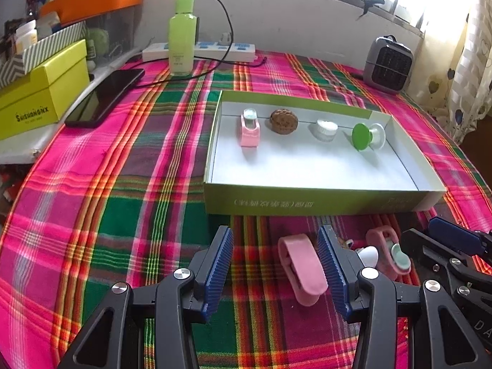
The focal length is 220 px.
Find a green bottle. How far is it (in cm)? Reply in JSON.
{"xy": [182, 24], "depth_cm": 27.1}
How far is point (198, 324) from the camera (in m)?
0.108
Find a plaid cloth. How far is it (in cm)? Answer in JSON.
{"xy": [109, 207], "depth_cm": 14.8}
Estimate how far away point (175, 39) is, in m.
0.284
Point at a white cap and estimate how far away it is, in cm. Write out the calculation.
Location: (325, 129)
Endpoints: (315, 125), (335, 135)
Size in the image = sqrt((335 - 315)**2 + (135 - 125)**2) = 22 px
Physical size ~ 2.6 cm
Depth = focal length * physical size / size in the image = 220 * 2.6 / 22 = 26.0 cm
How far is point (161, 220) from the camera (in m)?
0.153
